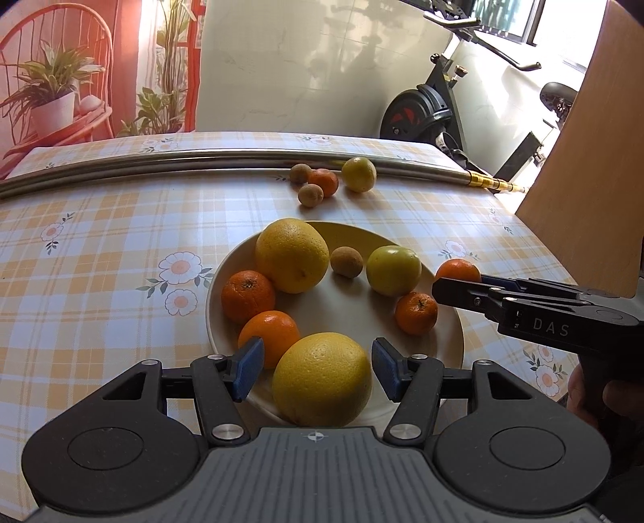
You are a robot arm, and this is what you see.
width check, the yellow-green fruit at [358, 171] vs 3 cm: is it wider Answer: yes
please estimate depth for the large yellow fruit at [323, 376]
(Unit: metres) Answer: 0.139 m.
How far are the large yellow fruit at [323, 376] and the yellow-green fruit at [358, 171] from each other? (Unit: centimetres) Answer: Around 28.8 cm.
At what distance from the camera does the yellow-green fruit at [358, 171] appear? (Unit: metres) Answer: Depth: 0.361 m.
